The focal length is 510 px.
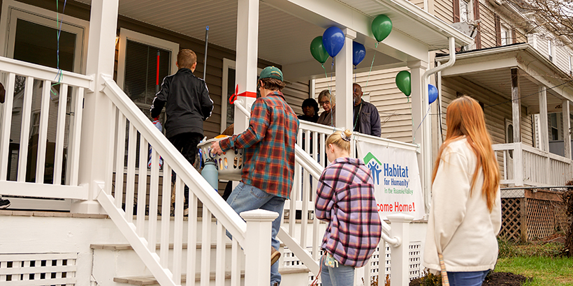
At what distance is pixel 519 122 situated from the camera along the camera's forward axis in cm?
1196

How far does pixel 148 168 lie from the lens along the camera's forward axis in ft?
22.4

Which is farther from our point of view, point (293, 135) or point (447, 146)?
point (293, 135)

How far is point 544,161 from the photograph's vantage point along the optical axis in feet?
42.8

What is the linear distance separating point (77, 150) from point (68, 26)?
3182 mm

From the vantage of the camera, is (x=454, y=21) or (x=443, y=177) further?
(x=454, y=21)

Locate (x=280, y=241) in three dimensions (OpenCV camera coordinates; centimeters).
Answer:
(-6, 93, 486)

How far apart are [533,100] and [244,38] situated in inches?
541

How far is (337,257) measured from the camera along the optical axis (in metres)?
3.05

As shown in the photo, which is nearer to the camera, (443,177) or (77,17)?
(443,177)

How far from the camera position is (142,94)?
7.36 meters

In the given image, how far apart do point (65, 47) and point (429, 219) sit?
18.2 ft

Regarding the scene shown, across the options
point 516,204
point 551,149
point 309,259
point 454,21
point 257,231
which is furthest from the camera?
point 551,149

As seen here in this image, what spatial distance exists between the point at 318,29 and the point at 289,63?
190 cm

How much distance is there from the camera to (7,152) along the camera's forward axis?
367 cm

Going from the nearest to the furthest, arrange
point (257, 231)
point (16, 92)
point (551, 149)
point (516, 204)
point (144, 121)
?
point (257, 231), point (144, 121), point (16, 92), point (516, 204), point (551, 149)

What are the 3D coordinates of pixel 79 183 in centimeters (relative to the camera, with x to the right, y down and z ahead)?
(-169, 33, 420)

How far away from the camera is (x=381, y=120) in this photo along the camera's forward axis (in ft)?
40.8

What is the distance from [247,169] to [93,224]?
123cm

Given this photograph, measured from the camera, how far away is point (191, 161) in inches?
192

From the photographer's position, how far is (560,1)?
10344 mm

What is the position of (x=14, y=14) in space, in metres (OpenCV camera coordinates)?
(-3.17, -1.49, 5.98)

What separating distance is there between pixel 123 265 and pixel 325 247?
5.08ft
